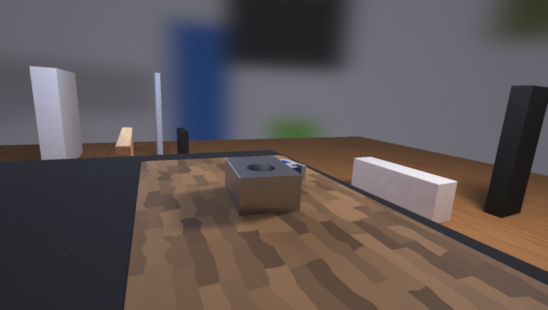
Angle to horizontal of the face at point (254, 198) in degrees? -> 90°.
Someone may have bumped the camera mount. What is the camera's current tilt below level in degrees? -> 12°.
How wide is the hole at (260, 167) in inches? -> 1.6 in.
